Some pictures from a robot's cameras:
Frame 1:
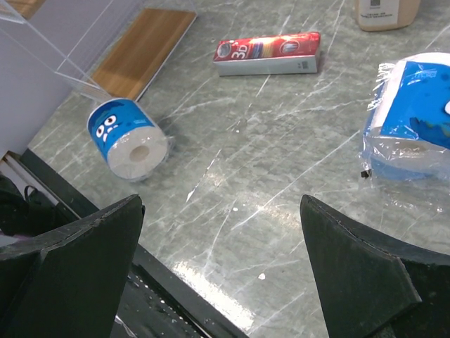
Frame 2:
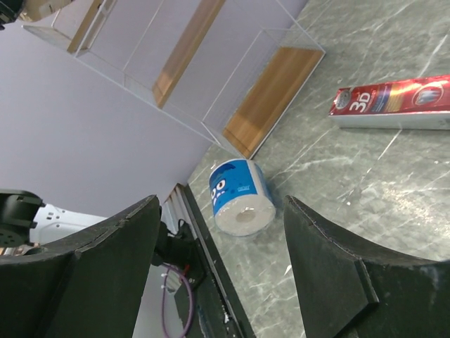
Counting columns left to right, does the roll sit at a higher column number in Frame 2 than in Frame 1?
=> yes
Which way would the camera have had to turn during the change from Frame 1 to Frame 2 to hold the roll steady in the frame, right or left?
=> right
